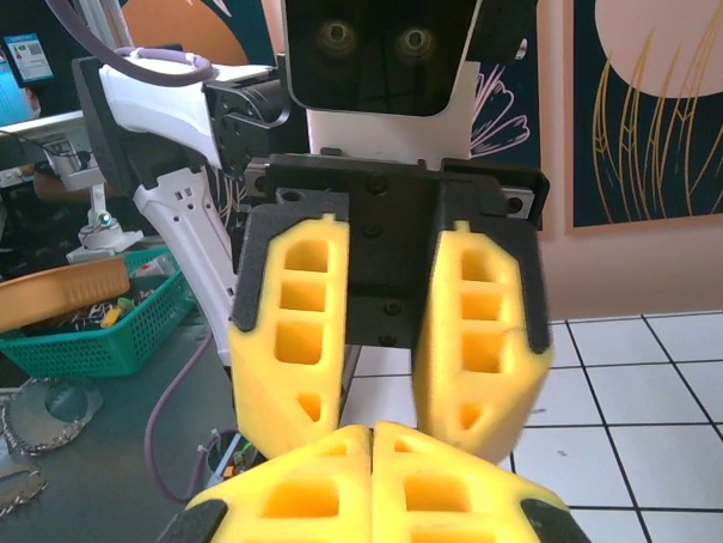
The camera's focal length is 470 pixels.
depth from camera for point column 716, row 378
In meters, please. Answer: ~0.527 m
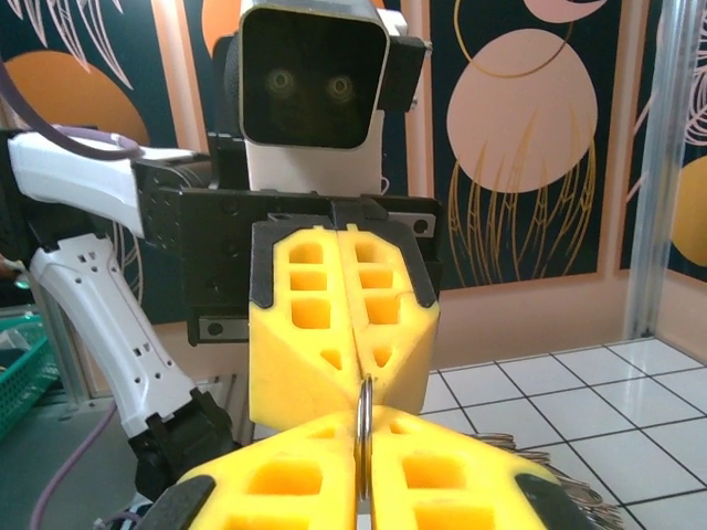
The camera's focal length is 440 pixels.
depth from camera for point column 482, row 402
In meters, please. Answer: ~0.638 m
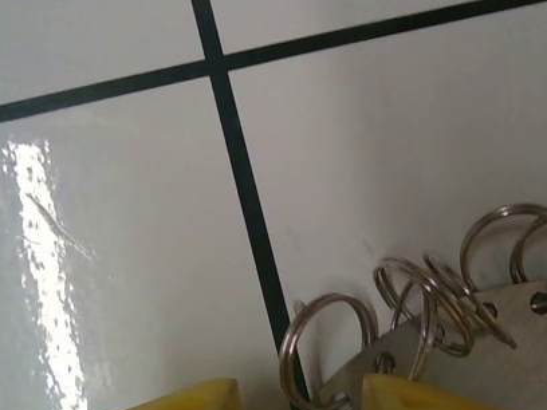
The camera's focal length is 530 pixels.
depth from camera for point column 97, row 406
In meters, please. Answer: ~0.103 m
